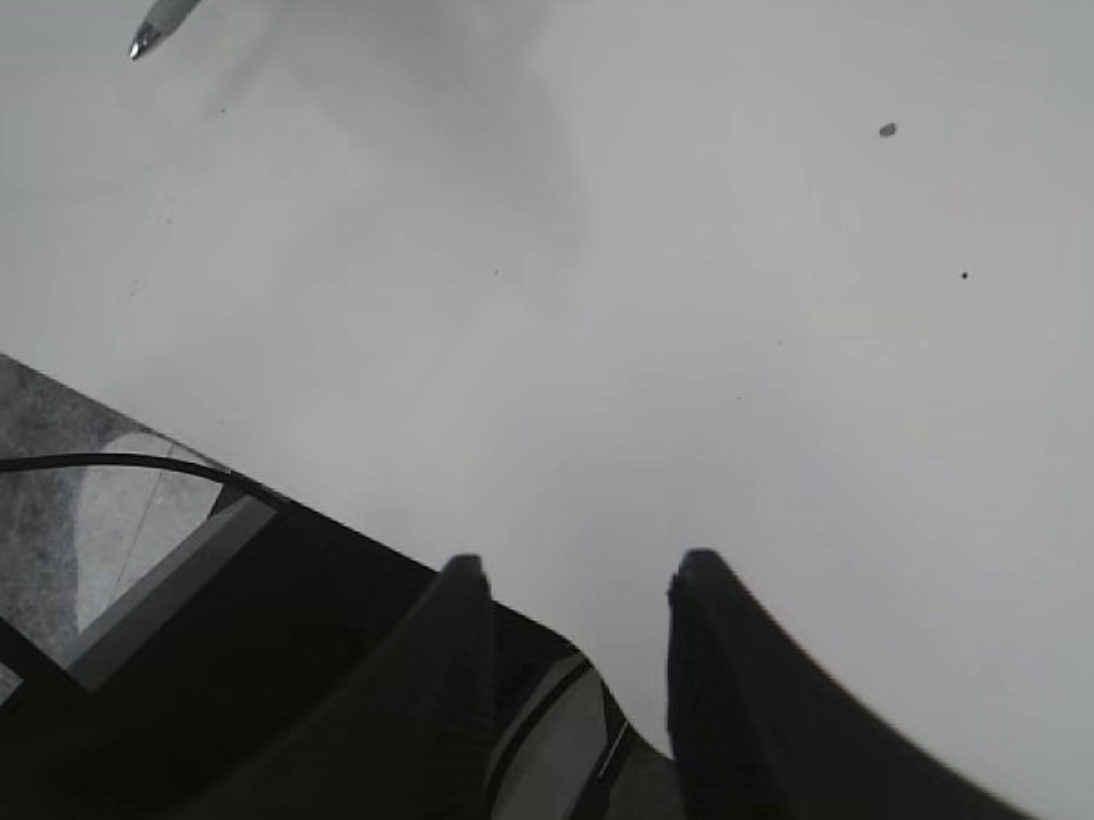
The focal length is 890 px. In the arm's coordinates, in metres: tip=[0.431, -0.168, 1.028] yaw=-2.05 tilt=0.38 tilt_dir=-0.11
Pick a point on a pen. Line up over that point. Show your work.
Pen: pixel (151, 35)
Going straight down, the gripper lands at: (650, 409)
Error right in the image ≈ -0.216 m
Error up in the image ≈ 0.159 m
Image right, in the arm's axes = (cos(yaw), sin(yaw)) = (cos(-2.05), sin(-2.05)) = (-0.461, -0.887)
Image up, in the arm's axes = (-sin(yaw), cos(yaw)) = (0.887, -0.461)
Move = error right × image right + error up × image up = -0.216 × (-0.461, -0.887) + 0.159 × (0.887, -0.461) = (0.241, 0.118) m
Goal = tip + move = (0.431, -0.168) + (0.241, 0.118) = (0.672, -0.050) m
Distance to move = √(0.241² + 0.118²) = 0.268 m
Lined up to begin with (within 0.02 m)? 0.268 ≥ 0.02, so no
